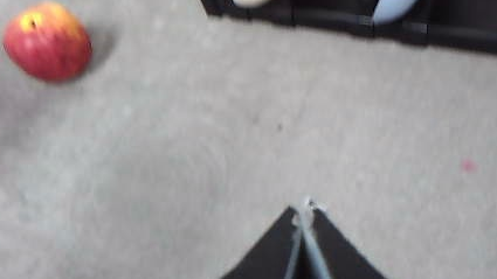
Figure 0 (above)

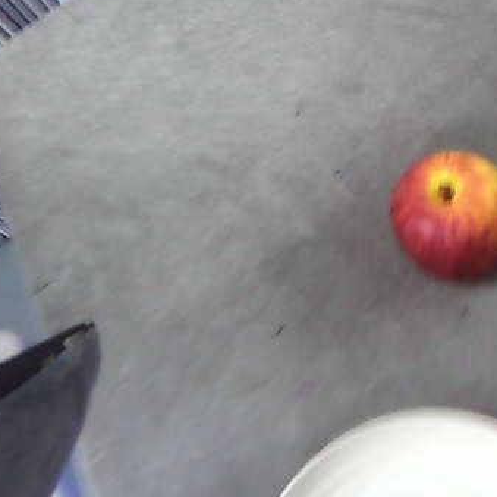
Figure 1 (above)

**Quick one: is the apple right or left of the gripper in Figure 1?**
right

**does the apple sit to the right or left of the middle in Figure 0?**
left

